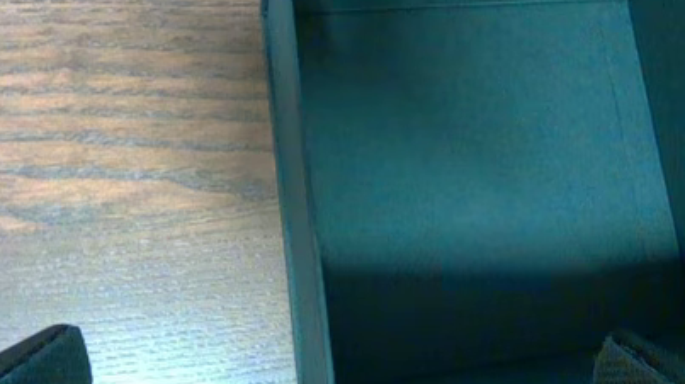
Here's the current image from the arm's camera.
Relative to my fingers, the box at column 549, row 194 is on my right.
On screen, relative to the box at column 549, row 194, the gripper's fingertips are lower.
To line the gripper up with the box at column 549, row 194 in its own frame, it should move 10.5 cm to the right and 6.1 cm down.
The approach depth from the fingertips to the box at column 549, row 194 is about 16.5 cm.
